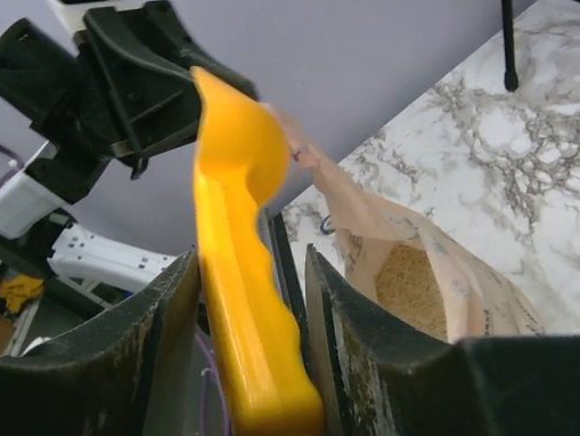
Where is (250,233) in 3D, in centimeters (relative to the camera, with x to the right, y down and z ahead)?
(-1.3, 0.5, 14.8)

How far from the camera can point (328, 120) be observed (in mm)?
805

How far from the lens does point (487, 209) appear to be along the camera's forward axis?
533mm

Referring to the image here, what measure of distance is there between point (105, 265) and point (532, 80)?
2.057 feet

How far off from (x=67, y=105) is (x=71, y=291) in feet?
8.438

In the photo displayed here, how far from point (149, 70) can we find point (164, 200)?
23.87 inches

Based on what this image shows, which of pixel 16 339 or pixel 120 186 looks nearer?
pixel 120 186

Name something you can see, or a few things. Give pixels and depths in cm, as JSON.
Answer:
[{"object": "handle", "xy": [245, 313], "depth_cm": 12.1}]

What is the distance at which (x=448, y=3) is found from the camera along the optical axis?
72.3cm

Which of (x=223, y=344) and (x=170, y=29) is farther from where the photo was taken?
(x=170, y=29)

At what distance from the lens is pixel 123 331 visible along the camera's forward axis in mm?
82

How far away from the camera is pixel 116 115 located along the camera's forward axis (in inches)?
11.71

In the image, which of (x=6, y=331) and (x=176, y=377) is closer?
(x=176, y=377)

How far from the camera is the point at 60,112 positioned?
358 mm

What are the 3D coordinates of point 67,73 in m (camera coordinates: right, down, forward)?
(-0.175, -0.114, 0.340)

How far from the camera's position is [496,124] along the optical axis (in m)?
0.607

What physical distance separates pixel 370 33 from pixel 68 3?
0.548 m

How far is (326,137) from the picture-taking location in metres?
0.822
